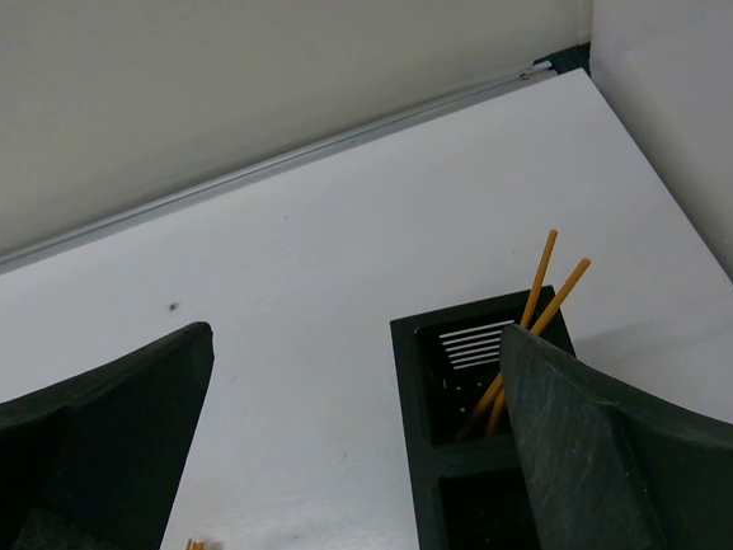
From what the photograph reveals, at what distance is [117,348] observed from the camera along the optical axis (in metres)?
0.558

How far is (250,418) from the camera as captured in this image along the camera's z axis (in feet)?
1.537

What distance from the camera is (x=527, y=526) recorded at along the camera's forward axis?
0.347 metres

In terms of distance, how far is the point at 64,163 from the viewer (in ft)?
2.012

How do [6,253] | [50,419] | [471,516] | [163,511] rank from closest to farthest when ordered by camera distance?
[50,419], [163,511], [471,516], [6,253]

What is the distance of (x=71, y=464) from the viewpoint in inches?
3.21

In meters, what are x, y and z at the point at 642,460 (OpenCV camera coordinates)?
(0.039, 0.026, 0.070)

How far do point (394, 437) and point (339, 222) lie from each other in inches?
9.57

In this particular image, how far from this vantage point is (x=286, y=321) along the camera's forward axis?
0.511 meters

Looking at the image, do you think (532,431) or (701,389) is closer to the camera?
(532,431)

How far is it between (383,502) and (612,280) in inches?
10.71

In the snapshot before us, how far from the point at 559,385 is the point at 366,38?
1.738 feet

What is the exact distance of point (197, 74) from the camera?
54.5 cm

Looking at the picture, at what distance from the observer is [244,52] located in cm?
53.4

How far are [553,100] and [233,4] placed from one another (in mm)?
356

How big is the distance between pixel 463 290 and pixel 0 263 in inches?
25.80

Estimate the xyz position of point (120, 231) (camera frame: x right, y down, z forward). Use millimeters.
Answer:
(-327, -57, 662)

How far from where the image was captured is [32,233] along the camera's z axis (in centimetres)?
70.6

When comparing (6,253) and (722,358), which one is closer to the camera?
(722,358)

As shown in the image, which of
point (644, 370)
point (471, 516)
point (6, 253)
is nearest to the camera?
point (471, 516)

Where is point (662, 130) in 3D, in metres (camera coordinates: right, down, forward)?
(0.283, -0.139, 0.468)

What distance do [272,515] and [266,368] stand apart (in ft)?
0.434
